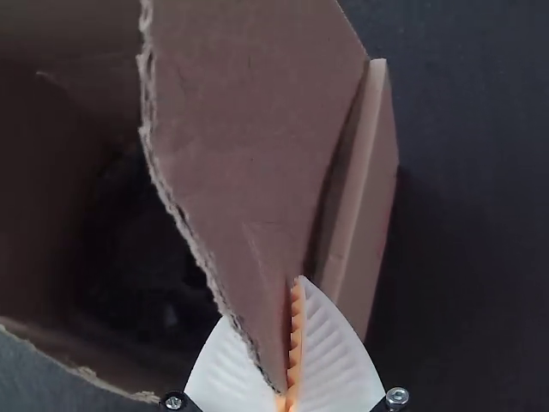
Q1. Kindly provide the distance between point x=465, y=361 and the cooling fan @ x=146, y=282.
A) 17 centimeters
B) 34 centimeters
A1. A

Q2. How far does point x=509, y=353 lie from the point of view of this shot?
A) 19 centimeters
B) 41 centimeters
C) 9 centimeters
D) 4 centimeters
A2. A

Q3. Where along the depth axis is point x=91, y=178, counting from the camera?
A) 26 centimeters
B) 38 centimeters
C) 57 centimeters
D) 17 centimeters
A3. A

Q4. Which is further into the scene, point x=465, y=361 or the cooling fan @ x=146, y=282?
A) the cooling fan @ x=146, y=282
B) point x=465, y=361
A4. A

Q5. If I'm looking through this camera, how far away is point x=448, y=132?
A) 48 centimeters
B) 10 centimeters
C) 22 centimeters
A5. C

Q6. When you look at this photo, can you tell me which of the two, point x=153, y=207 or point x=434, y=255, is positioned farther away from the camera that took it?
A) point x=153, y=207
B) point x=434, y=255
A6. A

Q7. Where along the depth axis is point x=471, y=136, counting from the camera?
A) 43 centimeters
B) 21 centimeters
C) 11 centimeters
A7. B

